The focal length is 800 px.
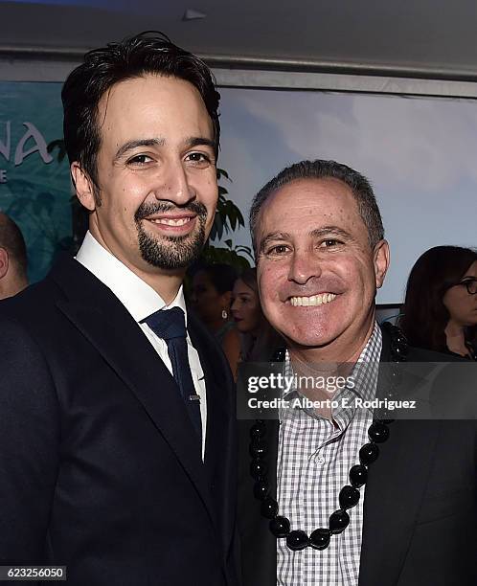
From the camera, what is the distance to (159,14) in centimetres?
525

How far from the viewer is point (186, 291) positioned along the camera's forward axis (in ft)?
19.0

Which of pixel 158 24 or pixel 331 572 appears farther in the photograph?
pixel 158 24

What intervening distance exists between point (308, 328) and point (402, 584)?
616mm

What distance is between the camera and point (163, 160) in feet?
5.84

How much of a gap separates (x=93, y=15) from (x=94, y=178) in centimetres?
376

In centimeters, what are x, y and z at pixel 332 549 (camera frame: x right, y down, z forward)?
(21, 58, 182)

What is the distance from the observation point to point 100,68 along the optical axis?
5.98 ft

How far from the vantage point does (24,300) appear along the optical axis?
1.61 metres

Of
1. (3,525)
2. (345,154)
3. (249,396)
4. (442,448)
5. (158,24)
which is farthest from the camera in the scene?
(345,154)

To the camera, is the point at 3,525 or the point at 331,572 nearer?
the point at 3,525

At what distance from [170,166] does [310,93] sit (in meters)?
4.89

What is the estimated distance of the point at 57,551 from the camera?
1501 mm

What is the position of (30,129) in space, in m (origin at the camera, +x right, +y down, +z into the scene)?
(-1.51, -1.18, 5.82)

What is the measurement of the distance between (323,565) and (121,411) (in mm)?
618

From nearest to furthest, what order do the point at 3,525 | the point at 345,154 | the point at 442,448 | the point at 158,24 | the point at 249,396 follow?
the point at 3,525 → the point at 442,448 → the point at 249,396 → the point at 158,24 → the point at 345,154

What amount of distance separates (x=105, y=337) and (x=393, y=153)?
5.25 m

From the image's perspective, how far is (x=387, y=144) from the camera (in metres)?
6.51

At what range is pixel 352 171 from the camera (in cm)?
206

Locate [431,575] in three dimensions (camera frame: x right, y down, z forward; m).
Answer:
(0.41, 0.60, 1.71)

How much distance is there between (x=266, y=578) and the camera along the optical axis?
1.83 meters

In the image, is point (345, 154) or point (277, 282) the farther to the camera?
point (345, 154)

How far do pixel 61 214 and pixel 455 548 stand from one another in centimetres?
464
